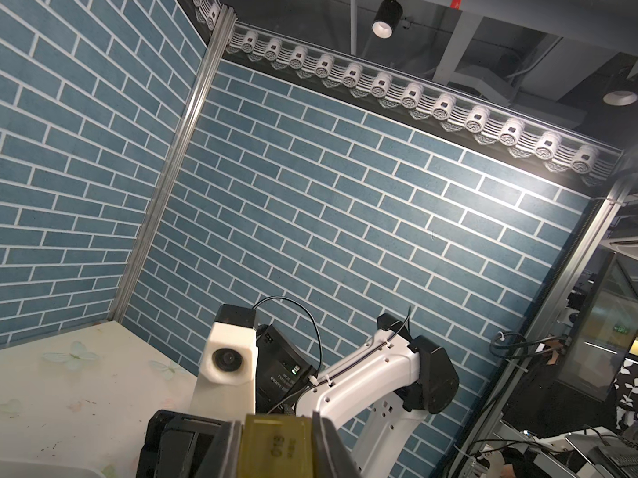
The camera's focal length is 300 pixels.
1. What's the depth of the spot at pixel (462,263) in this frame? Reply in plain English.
Around 75.7 cm.
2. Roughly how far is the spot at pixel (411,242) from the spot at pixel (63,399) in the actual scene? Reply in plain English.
Straight line: 82.0 cm.
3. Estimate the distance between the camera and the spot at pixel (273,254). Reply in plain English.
Roughly 80.1 cm from the viewpoint.
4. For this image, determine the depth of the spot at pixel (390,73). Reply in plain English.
Roughly 74.0 cm from the viewpoint.
